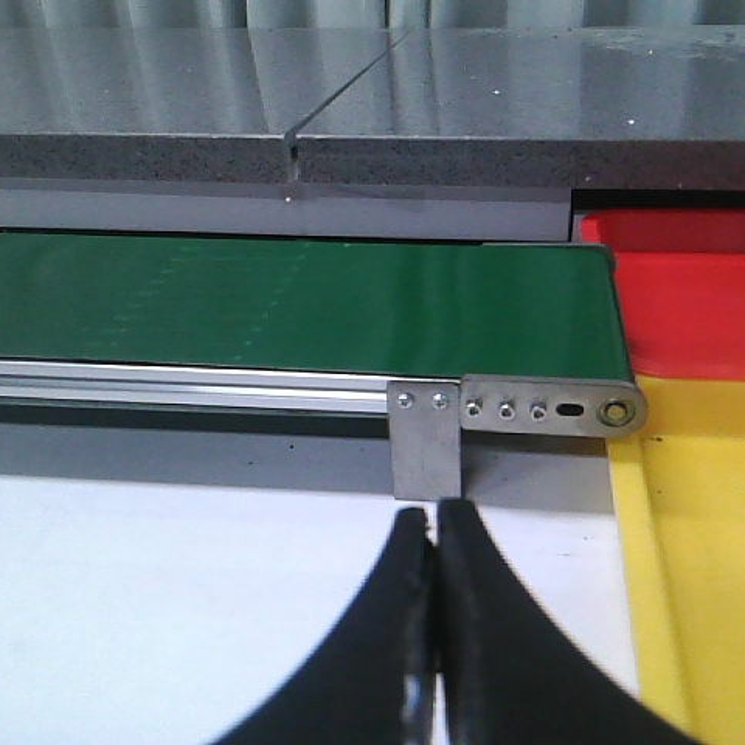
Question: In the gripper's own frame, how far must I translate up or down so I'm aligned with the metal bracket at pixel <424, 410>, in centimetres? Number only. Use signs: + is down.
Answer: 7.4

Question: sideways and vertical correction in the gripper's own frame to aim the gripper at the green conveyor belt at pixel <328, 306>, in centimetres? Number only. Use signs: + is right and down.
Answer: (-5.8, 4.7)

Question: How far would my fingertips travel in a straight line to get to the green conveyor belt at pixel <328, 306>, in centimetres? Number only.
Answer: 29.7

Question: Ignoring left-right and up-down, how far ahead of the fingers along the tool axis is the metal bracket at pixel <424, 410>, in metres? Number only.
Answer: 0.216

